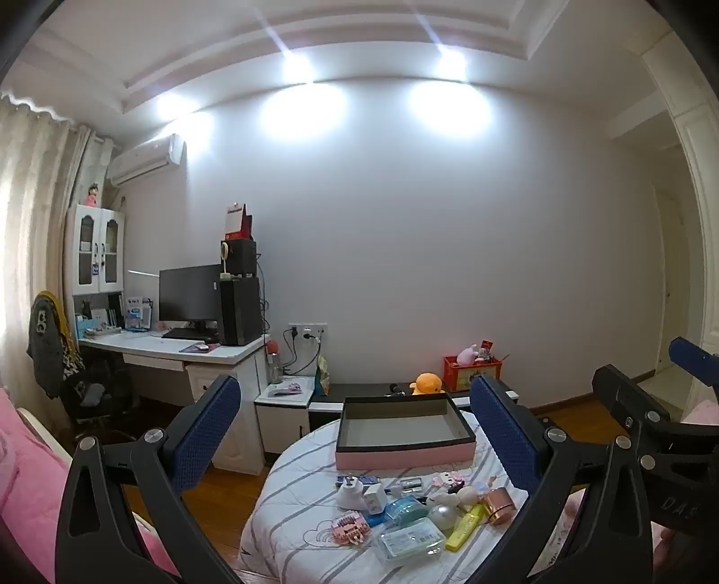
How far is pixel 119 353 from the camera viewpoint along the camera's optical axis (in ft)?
4.005

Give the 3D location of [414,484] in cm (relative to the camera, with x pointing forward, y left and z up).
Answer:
(37.9, -10.4, -31.8)

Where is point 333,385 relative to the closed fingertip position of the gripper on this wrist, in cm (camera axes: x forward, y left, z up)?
(150.9, 11.8, -51.9)

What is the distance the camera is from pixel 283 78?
1508 millimetres

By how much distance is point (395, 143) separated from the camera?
1.589 m

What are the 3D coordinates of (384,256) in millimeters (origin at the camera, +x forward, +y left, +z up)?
(1630, -189, 233)

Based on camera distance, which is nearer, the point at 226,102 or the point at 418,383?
the point at 418,383

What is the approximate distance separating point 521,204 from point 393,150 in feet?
3.096

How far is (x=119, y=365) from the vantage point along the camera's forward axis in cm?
142.2

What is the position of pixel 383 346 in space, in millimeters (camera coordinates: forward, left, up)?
(1657, -191, -307)

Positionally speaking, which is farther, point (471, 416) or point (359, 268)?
point (359, 268)

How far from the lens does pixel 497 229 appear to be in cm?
158.5

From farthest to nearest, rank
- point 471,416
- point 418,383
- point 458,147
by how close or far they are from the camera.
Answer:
point 458,147
point 418,383
point 471,416

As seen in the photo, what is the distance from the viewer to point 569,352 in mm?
1594

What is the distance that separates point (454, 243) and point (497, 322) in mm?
585

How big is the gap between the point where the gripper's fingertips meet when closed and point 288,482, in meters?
0.433

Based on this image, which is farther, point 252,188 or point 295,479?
point 252,188

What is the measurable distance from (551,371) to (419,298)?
120.7 cm

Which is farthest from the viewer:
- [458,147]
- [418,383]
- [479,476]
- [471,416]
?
[458,147]

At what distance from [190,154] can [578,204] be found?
3.034m

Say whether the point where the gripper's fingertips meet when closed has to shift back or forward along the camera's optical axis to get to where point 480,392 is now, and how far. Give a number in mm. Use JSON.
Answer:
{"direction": "back", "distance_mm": 32}

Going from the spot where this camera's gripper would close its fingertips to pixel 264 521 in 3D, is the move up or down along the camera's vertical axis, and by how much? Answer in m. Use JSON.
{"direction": "down", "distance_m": 0.319}

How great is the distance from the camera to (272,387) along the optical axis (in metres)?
1.481

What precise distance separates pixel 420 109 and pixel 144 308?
2522 mm

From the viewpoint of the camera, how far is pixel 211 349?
127.8 cm

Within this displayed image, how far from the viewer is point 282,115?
161.7 centimetres

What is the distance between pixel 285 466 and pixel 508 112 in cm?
242.6
